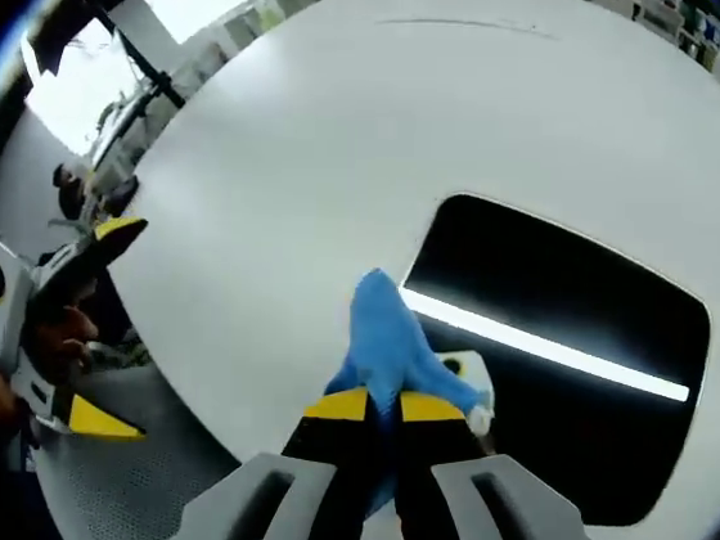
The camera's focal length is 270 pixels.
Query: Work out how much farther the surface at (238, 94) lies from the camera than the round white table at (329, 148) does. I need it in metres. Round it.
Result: Subtracting the depth of the round white table at (329, 148) from that of the surface at (238, 94) gives 0.14 m.
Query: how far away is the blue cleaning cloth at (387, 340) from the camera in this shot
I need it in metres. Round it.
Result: The z-distance from the camera to the blue cleaning cloth at (387, 340) is 0.12 m.
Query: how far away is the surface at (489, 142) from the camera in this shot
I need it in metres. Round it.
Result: From the look of it, the surface at (489, 142) is 0.17 m from the camera.
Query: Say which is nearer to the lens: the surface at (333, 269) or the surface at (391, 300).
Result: Between the surface at (333, 269) and the surface at (391, 300), the one more in the foreground is the surface at (391, 300).
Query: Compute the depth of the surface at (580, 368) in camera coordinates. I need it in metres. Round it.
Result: The surface at (580, 368) has a depth from the camera of 0.10 m.
